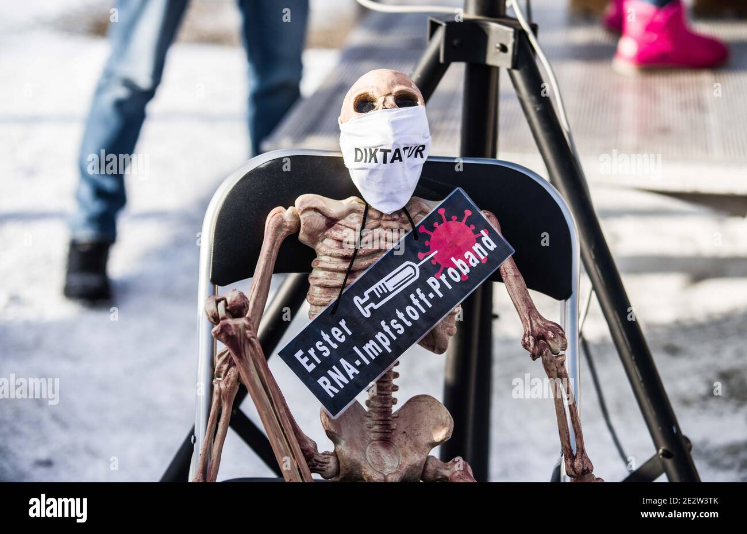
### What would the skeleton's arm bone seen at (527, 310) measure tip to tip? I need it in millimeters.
roughly 185 mm

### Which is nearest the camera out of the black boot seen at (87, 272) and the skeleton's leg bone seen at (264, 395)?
the skeleton's leg bone

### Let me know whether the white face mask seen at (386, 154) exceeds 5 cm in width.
yes

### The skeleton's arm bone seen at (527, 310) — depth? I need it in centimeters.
roughly 151.5 cm

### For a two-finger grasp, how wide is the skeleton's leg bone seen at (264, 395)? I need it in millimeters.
roughly 30 mm

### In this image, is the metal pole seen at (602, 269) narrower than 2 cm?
no

